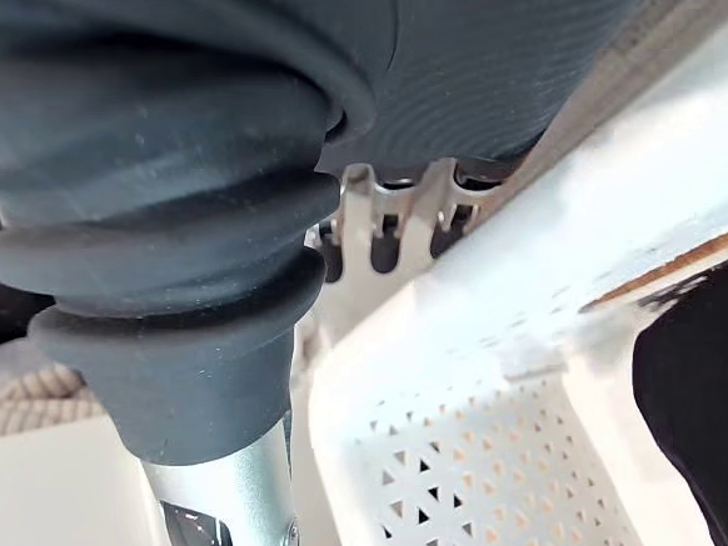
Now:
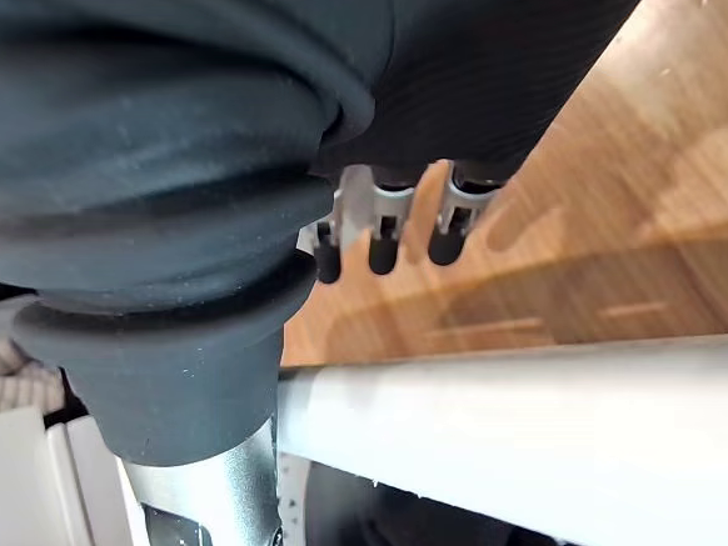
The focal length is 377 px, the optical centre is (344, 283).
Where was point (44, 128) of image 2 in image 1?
on the gripper
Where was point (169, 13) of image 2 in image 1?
on the gripper
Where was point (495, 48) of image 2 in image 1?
on the gripper
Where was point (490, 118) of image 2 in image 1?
on the gripper
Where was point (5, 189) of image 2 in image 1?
on the gripper
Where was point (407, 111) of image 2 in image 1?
on the gripper
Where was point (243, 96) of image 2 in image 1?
on the gripper
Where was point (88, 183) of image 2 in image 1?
on the gripper
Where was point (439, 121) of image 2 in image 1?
on the gripper
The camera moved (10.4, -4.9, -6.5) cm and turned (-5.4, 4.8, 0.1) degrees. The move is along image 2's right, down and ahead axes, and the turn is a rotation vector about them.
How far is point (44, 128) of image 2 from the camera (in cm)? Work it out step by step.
In image 1: it moves with the camera, so can't triangulate
Estimated depth ≈ 3.6 cm
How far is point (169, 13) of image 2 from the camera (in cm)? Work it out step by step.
In image 1: it moves with the camera, so can't triangulate
Estimated depth ≈ 3.5 cm
